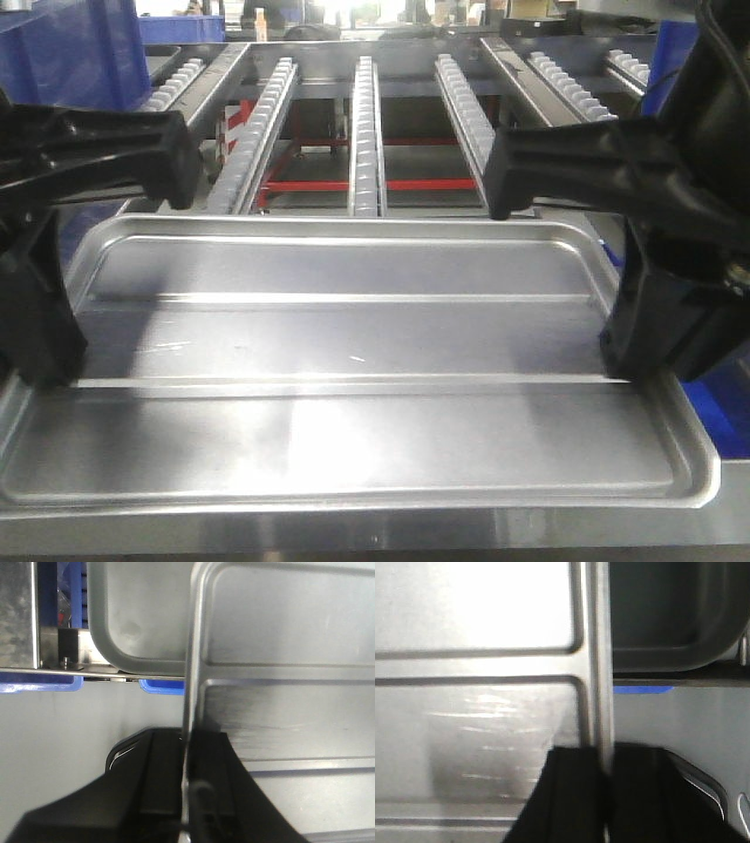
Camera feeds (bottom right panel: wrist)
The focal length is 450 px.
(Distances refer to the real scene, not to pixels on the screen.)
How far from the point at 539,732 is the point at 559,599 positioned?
3.8 centimetres

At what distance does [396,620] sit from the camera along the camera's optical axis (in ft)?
0.427

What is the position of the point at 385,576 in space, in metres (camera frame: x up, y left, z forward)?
(0.035, 0.049, 0.128)

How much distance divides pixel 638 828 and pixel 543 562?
73 millimetres

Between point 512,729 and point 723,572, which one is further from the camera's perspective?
point 723,572

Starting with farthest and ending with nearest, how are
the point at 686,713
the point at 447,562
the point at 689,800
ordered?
the point at 686,713 > the point at 447,562 > the point at 689,800

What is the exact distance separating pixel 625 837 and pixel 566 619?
6.2cm

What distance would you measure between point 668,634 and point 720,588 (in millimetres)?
38

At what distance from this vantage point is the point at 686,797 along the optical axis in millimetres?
90

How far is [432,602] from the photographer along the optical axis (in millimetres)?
127

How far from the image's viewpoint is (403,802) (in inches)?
5.76

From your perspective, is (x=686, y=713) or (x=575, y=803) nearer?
(x=575, y=803)

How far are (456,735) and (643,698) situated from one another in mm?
888

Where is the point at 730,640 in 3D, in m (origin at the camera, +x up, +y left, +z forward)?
(0.032, -0.087, 0.223)

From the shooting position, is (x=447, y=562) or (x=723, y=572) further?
(x=723, y=572)

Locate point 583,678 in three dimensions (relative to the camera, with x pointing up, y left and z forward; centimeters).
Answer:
(0.7, -0.6, 12.4)

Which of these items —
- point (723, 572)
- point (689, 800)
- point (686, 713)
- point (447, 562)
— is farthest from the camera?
point (686, 713)

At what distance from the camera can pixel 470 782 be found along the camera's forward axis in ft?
0.460

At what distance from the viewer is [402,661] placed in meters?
0.133

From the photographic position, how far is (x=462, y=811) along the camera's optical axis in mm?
143

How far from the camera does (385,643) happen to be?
132 mm

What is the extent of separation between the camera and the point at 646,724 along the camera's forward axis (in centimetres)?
101.3
